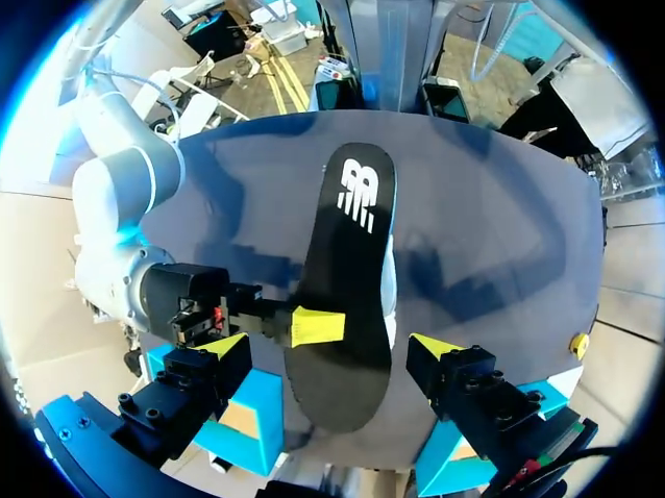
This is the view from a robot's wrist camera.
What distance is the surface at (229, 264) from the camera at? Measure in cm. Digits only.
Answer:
48.8
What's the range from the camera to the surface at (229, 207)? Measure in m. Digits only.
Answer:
0.492
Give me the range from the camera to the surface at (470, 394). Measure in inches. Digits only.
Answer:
1.7
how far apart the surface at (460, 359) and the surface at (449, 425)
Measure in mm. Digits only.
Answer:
481
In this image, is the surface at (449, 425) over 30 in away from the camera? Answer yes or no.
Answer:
no
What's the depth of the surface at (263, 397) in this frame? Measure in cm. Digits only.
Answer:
36.8
